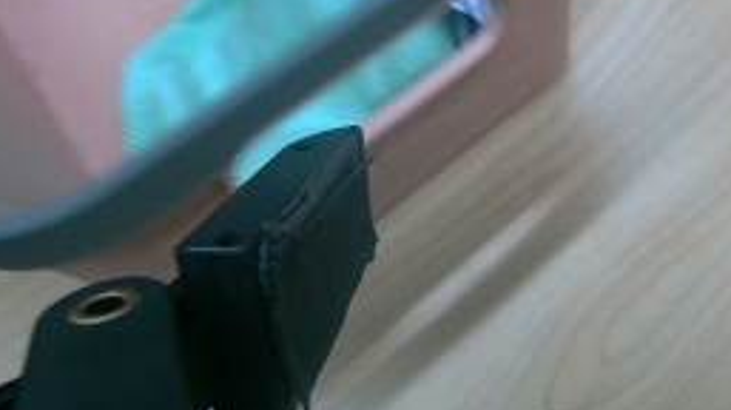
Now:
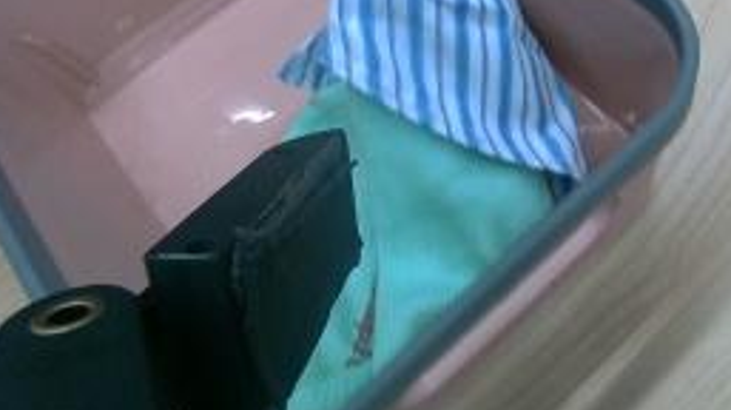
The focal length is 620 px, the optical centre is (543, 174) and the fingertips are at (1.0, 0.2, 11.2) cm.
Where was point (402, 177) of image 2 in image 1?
[291, 11]
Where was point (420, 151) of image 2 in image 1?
out of view
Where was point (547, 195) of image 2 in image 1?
[447, 37]
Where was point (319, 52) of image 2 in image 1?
out of view
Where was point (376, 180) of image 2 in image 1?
[263, 16]
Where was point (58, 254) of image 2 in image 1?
out of view
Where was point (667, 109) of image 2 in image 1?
out of view
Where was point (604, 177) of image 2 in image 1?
out of view
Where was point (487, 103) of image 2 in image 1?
out of view
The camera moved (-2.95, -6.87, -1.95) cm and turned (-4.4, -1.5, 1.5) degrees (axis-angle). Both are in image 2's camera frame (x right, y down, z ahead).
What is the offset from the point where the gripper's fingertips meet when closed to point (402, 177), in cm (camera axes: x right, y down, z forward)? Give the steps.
In image 1: (291, 11)
Lens distortion: small
Corrected for the turn = (291, 11) rotated by (4.4, 1.5, -1.5) degrees = (299, -32)
Parallax in y = -32 - 177 = -209 px
Pixels from centre = -32 - 174 = -206 px
Depth = (focal length · move down - pixels from centre · move ahead) / parallax = (620 · (-6.87) - (-206) · (-1.95)) / (-209) = (-4259.4 - 401.7) / (-209) = -4661.1 / (-209) = 22.3 cm
Right of the camera = (x - centre x) · depth / focal length = (402 - 543) · 22.3 / 620 = -5.1 cm
Down from the camera = (y - centre y) · depth / focal length = (177 - 174) · 22.3 / 620 = 0.1 cm
From the fingertips = (right, down, depth) - fingertips = (-5.1, 0.1, 22.3) - (1.0, 0.2, 11.2) = (-6.1, -0.1, 11.1) cm
Between the fingers? no
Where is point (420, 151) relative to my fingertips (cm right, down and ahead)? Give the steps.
In image 1: out of view, so can't triangulate
Estimated depth ≈ 21.7 cm
Right of the camera = (x - centre x) · depth / focal length = (420 - 543) · 21.7 / 620 = -4.3 cm
Down from the camera = (y - centre y) · depth / focal length = (151 - 174) · 21.7 / 620 = -0.8 cm
From the fingertips = (right, down, depth) - fingertips = (-4.3, -0.8, 21.7) - (1.0, 0.2, 11.2) = (-5.3, -1.0, 10.5) cm
Between the fingers? no
